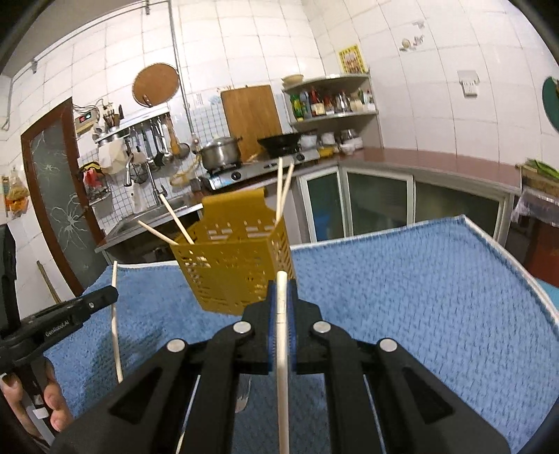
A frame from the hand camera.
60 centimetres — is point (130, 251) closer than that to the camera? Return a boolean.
False
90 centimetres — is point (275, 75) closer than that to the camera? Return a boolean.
False
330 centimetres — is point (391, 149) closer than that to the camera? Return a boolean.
True
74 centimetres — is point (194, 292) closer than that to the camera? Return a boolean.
True
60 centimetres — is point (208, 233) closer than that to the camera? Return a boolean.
True
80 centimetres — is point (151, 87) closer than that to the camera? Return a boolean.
False
